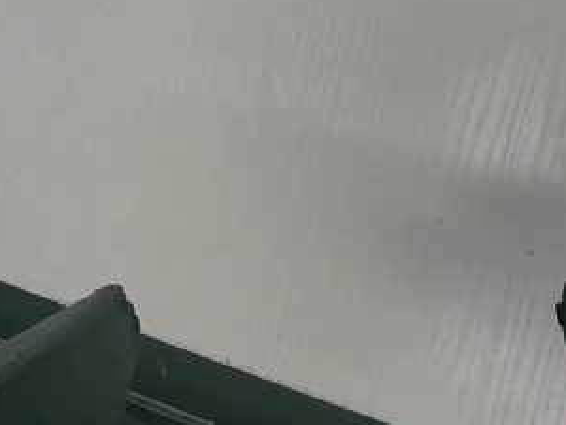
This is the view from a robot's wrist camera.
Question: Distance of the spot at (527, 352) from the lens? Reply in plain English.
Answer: From the viewpoint of this photo, the spot at (527, 352) is 26.5 centimeters away.

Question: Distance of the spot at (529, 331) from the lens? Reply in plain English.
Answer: From the viewpoint of this photo, the spot at (529, 331) is 26.4 centimeters away.

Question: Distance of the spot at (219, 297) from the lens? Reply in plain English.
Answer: From the viewpoint of this photo, the spot at (219, 297) is 31.5 centimeters away.

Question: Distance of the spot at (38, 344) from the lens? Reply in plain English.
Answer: From the viewpoint of this photo, the spot at (38, 344) is 11.2 centimeters away.

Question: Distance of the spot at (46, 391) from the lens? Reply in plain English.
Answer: From the viewpoint of this photo, the spot at (46, 391) is 10.9 centimeters away.

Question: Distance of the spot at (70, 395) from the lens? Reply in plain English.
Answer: From the viewpoint of this photo, the spot at (70, 395) is 11.8 centimeters away.

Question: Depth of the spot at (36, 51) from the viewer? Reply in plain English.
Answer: The spot at (36, 51) has a depth from the camera of 34.1 centimeters.

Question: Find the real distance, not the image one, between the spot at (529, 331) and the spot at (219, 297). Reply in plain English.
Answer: A straight line from the spot at (529, 331) to the spot at (219, 297) would be 12.8 centimeters long.

